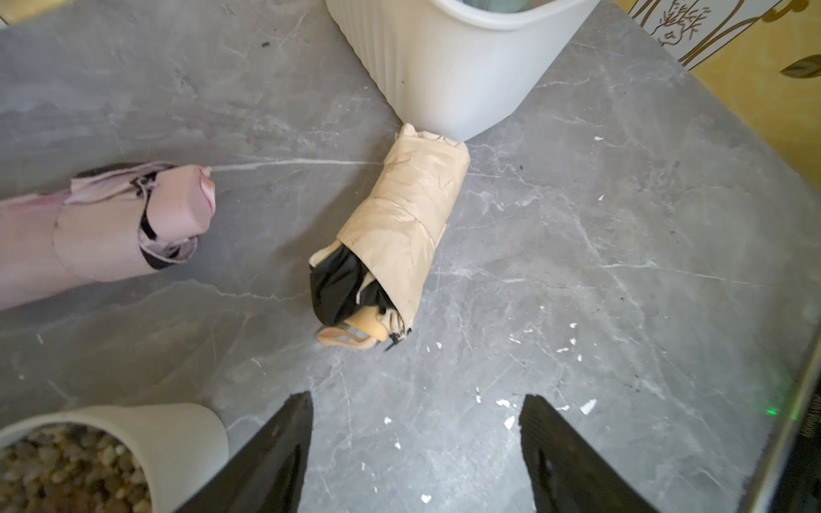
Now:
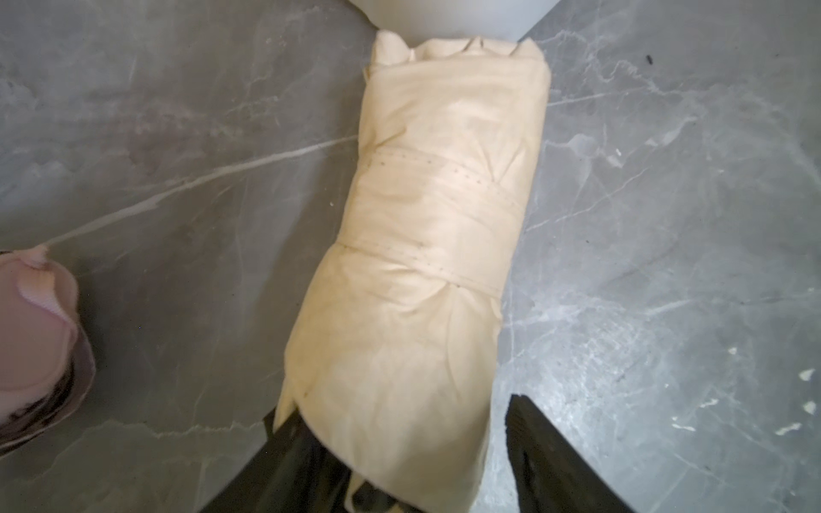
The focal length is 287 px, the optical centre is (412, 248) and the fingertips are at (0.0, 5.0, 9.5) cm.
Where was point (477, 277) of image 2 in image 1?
[427, 222]
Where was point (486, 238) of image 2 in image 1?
[433, 208]
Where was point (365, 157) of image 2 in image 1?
[389, 166]
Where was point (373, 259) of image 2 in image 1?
[389, 201]
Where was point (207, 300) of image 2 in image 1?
[273, 225]
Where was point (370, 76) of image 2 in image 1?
[398, 137]
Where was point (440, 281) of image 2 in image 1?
[413, 217]
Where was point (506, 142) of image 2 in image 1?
[446, 176]
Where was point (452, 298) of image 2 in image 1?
[416, 224]
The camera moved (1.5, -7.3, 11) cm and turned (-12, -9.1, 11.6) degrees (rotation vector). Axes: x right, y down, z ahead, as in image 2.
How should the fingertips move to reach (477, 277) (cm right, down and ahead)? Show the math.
Match in image 1: (427, 222)
Lens distortion: small
With the camera's turn undone = (427, 222) rotated by (12, 9.1, -11.6) degrees = (463, 151)
Parallax in y = 151 - 277 = -126 px
Pixels from centre = 151 - 248 = -97 px
Depth = (focal length * move down - pixels from centre * move ahead) / parallax = (287 * (-7.3) - (-97) * 11) / (-126) = (-2095.1 - (-1067)) / (-126) = -1028.1 / (-126) = 8.2 cm
Right of the camera = (x - centre x) * depth / focal length = (477 - 412) * 8.2 / 287 = 1.9 cm
Down from the camera = (y - centre y) * depth / focal length = (277 - 248) * 8.2 / 287 = 0.8 cm
Offset = (right, down, depth) - fingertips = (1.9, 0.8, 8.2) - (0.0, 5.0, 9.5) = (1.9, -4.2, -1.3) cm
Would the fingertips close on that exact spot? no
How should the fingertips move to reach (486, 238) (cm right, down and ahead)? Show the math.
Match in image 1: (433, 208)
Lens distortion: small
With the camera's turn undone = (433, 208) rotated by (12, 9.1, -11.6) degrees = (466, 134)
Parallax in y = 134 - 238 = -104 px
Pixels from centre = 134 - 248 = -114 px
Depth = (focal length * move down - pixels from centre * move ahead) / parallax = (287 * (-7.3) - (-114) * 11) / (-104) = (-2095.1 - (-1254)) / (-104) = -841.1 / (-104) = 8.1 cm
Right of the camera = (x - centre x) * depth / focal length = (486 - 412) * 8.1 / 287 = 2.1 cm
Down from the camera = (y - centre y) * depth / focal length = (238 - 248) * 8.1 / 287 = -0.3 cm
Offset = (right, down, depth) - fingertips = (2.1, -0.3, 8.1) - (0.0, 5.0, 9.5) = (2.1, -5.3, -1.4) cm
Would the fingertips close on that exact spot? no
